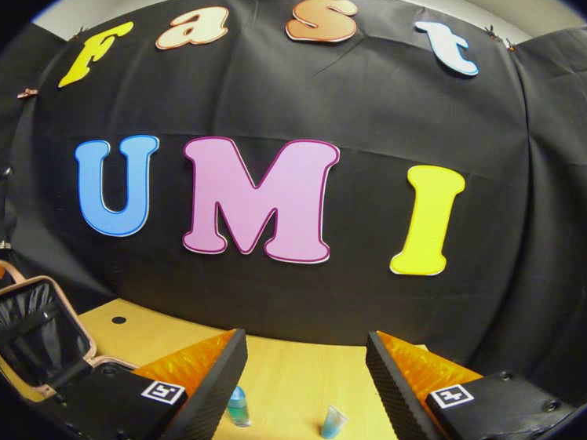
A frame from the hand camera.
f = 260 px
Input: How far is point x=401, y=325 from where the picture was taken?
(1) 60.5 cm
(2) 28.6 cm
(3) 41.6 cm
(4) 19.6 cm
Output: (1)
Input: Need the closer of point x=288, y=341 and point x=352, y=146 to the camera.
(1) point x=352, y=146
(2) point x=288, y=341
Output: (1)
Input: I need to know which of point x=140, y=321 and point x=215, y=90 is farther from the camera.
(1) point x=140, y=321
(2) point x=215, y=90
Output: (1)
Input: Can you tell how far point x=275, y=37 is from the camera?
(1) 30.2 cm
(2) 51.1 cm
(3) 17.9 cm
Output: (2)
